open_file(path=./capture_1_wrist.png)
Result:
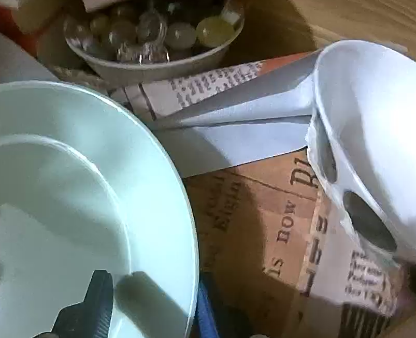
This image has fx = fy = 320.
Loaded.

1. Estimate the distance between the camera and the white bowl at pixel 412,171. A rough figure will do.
7 in.
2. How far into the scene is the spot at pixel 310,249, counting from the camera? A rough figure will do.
6 in.
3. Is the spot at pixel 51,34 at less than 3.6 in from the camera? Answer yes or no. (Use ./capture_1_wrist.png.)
No.
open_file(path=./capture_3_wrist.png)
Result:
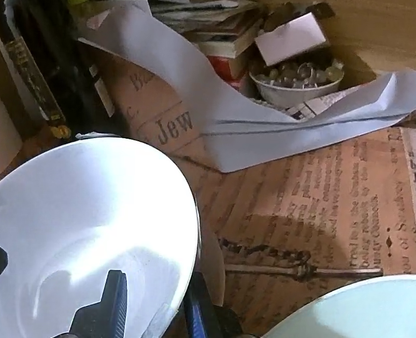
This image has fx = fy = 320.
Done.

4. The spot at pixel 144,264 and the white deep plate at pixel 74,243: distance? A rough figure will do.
2 in.
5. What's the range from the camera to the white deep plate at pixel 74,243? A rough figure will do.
7 in.
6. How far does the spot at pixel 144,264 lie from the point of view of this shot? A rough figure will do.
6 in.
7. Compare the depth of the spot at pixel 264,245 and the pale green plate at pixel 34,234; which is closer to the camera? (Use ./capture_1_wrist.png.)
The pale green plate at pixel 34,234.
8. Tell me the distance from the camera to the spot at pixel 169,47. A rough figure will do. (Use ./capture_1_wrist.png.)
6 in.
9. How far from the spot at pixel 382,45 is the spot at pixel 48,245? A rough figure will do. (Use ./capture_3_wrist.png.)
15 in.
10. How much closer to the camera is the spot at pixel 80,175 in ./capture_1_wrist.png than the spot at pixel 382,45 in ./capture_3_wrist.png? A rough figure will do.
7 in.
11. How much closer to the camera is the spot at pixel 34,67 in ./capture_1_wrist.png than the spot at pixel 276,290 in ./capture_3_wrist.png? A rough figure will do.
1 in.
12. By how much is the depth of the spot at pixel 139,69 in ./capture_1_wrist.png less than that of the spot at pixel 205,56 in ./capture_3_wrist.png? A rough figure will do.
6 in.
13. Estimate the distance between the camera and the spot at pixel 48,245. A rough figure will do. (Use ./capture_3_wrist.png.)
6 in.
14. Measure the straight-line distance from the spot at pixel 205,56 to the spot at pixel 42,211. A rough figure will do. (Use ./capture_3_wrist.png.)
8 in.
